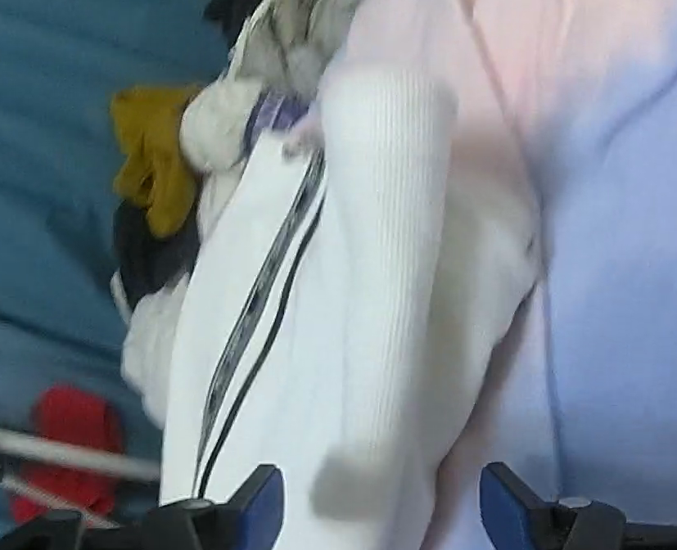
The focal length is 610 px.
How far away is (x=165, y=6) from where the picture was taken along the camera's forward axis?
1.268m

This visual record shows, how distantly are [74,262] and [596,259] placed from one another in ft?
4.405

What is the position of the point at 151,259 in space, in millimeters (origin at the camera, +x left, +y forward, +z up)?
(349, 1110, 35)

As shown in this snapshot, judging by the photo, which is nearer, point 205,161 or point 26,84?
point 205,161

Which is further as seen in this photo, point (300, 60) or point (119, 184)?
point (119, 184)

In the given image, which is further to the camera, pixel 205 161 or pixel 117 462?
pixel 117 462

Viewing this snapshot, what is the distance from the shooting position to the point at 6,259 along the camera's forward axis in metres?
1.282

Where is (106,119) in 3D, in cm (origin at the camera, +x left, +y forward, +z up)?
(52.6, 128.8, 35.9)

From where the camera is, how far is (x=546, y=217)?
208 millimetres

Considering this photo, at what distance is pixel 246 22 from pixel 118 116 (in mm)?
349

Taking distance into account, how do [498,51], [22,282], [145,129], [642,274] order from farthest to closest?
1. [22,282]
2. [145,129]
3. [498,51]
4. [642,274]

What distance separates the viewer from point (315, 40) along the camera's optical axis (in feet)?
2.786

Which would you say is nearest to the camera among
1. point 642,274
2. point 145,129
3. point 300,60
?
point 642,274

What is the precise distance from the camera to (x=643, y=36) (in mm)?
189

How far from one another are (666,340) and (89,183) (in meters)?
1.349

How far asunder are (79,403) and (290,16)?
1035mm

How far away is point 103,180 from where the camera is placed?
131.4 centimetres

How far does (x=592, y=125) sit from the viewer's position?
0.202 meters

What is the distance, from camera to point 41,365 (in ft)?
4.451

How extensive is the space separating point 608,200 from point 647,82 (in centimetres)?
4.6

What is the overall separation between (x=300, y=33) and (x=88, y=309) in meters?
0.849

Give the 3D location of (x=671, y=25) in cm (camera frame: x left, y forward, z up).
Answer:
(-11.2, 17.7, 9.0)

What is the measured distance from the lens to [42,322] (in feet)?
4.380
